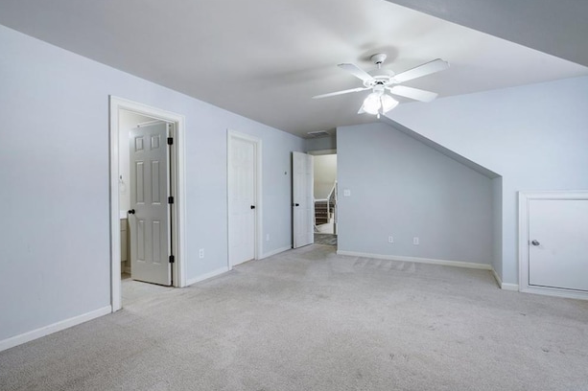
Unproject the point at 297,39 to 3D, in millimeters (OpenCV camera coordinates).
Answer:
(32, -1224, 2250)

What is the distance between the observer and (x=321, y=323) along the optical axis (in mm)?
2470

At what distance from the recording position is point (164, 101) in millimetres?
3321

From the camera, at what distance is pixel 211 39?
2.25 m

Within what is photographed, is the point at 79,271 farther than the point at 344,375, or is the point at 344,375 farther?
the point at 79,271

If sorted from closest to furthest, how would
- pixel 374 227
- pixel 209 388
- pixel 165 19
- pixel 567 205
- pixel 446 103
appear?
1. pixel 209 388
2. pixel 165 19
3. pixel 567 205
4. pixel 446 103
5. pixel 374 227

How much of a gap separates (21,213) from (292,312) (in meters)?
2.33

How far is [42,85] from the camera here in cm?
230

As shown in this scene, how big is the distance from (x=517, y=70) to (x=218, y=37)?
2887 millimetres

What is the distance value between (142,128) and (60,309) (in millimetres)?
2346

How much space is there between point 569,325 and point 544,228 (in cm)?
114

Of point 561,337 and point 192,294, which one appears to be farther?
point 192,294

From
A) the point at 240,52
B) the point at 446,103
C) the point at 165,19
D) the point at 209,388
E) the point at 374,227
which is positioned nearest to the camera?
the point at 209,388

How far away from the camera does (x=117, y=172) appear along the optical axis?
282 cm

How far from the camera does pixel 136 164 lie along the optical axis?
153 inches

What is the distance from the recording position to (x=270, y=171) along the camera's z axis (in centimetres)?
526

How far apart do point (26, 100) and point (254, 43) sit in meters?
1.81

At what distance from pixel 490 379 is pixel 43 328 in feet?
10.6

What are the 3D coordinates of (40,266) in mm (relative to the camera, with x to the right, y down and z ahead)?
(-2007, 569, 2269)

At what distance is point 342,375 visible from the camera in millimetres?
1762

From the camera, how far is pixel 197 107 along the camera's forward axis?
3.75 m

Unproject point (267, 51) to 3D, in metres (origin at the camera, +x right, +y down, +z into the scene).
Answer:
(-0.23, -1.22, 2.43)

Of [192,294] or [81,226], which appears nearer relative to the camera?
[81,226]
